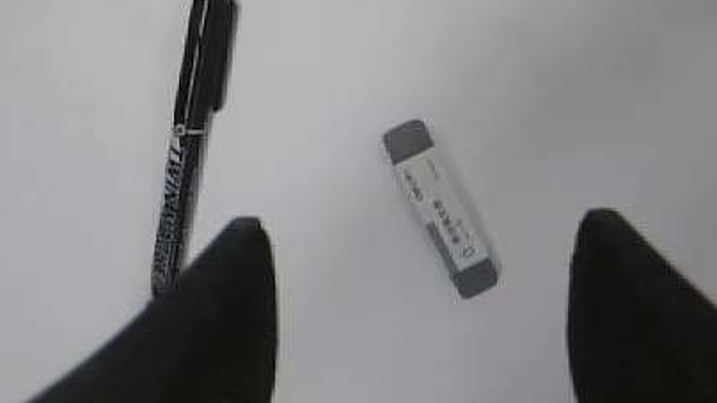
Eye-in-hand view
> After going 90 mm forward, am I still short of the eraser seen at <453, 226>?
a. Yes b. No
a
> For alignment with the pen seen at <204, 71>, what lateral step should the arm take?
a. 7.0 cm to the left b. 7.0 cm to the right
a
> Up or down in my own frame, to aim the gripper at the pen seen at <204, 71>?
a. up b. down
b
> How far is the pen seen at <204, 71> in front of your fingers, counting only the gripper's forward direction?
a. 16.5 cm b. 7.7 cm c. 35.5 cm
a
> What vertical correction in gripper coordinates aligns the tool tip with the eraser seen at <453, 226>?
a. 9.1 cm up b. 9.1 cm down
b
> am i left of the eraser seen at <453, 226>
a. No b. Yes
b
